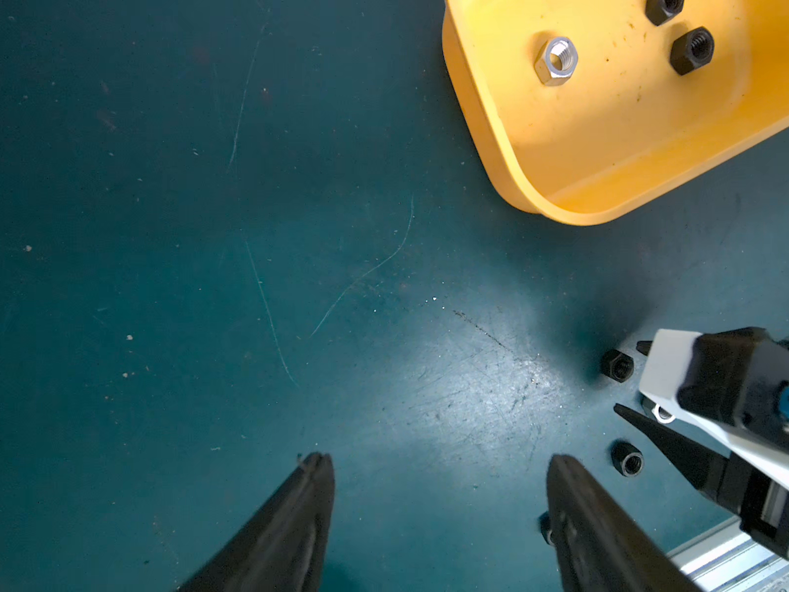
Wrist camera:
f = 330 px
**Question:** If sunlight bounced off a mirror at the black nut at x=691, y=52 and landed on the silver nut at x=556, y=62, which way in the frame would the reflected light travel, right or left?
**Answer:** Left.

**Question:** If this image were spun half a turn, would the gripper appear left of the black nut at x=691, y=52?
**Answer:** No.

